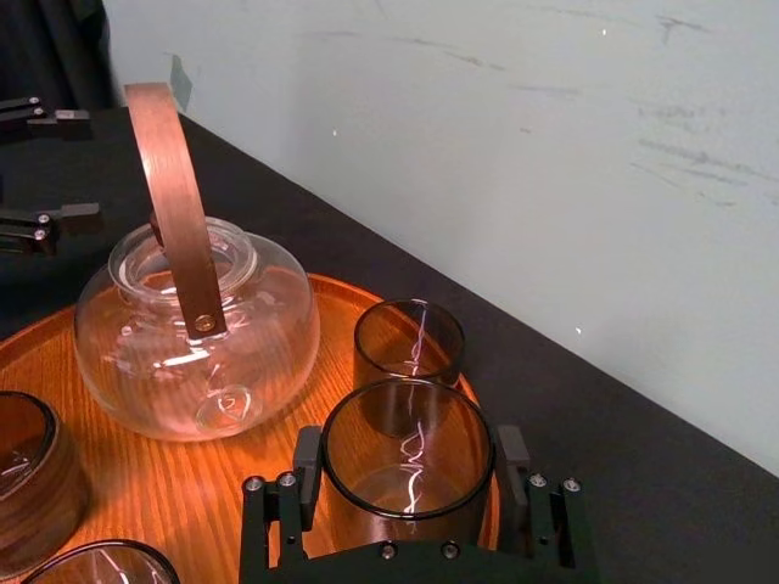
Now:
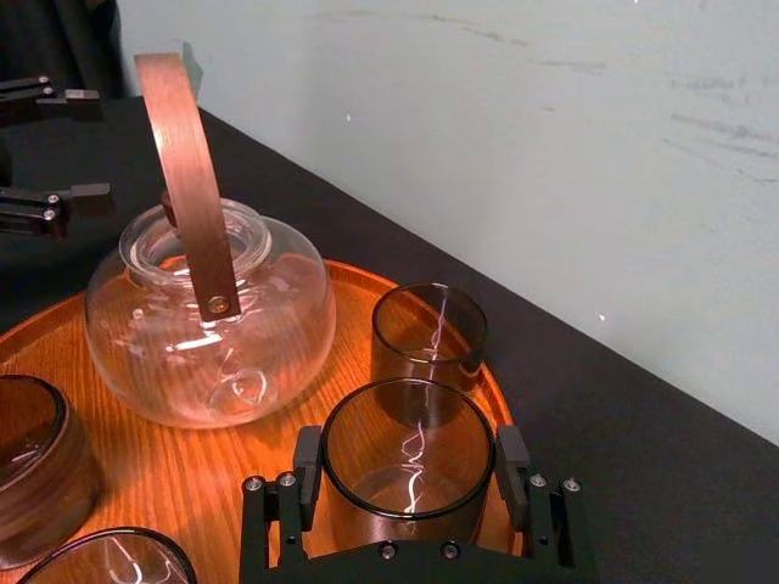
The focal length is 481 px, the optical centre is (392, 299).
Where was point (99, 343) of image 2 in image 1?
[88, 359]
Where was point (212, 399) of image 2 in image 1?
[199, 413]
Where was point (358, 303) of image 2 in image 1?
[342, 316]
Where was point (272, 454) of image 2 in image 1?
[257, 465]
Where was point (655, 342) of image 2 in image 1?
[628, 354]
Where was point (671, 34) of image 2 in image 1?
[636, 66]
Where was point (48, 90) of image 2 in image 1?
[38, 111]
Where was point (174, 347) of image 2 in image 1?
[162, 363]
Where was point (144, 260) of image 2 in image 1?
[132, 278]
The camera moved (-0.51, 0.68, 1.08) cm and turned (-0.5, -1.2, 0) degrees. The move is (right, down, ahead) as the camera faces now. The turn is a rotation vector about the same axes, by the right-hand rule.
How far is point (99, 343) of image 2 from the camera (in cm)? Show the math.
In image 1: (88, 359)
Lens distortion: small
With the camera's turn undone = (88, 359) rotated by (0.5, 1.2, 0) degrees = (102, 354)
Shift in y = 354 − 343 = 11 px
Pixels from centre = 354 − 299 = 55 px
Depth = (focal length × move down − pixels from centre × move ahead) ÷ shift = (481 × 0.68 − 55 × 1.08) ÷ 11 = (327.08 − 59.4) ÷ 11 = 267.68 ÷ 11 = 24.3 cm
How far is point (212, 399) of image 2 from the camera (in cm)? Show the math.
In image 1: (199, 413)
Lens distortion: small
With the camera's turn undone = (199, 413) rotated by (0.5, 1.2, 0) degrees = (211, 408)
Shift in y = 408 − 399 = 9 px, too small to triangulate
Depth ≈ 24.2 cm
